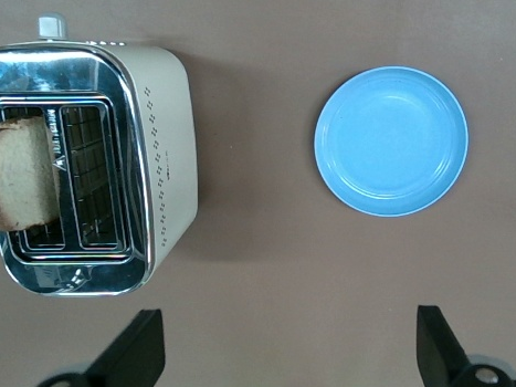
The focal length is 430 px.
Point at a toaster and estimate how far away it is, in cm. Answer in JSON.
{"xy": [112, 101], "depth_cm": 38.1}
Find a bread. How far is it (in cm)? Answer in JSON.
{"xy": [13, 180], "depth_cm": 37.5}
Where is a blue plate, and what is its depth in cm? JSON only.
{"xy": [391, 138], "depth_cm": 56.8}
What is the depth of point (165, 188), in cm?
44.8
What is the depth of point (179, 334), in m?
0.643
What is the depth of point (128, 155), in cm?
39.7
